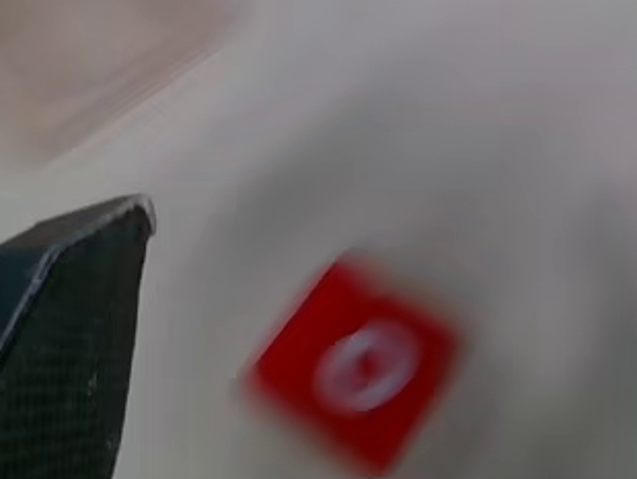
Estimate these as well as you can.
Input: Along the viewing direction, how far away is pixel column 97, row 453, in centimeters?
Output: 8.4 centimeters
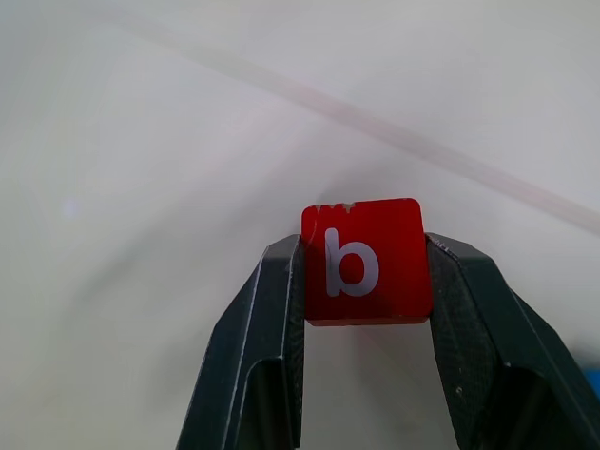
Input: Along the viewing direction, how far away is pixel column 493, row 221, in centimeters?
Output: 11.9 centimeters
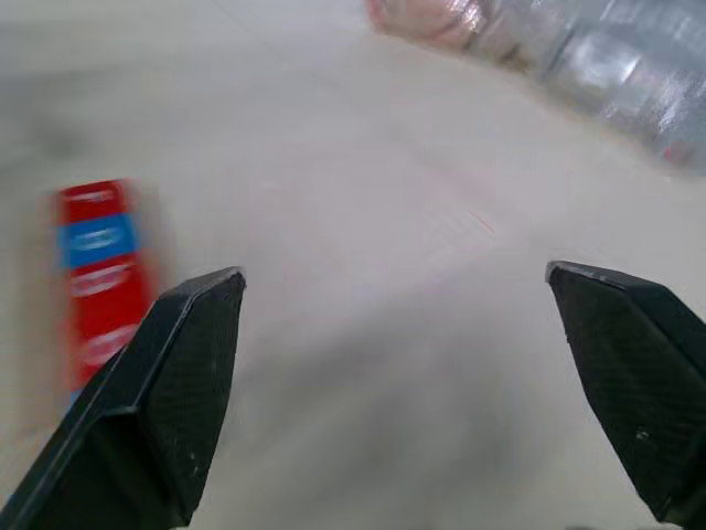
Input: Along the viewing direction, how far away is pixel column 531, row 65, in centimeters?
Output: 33.4 centimeters
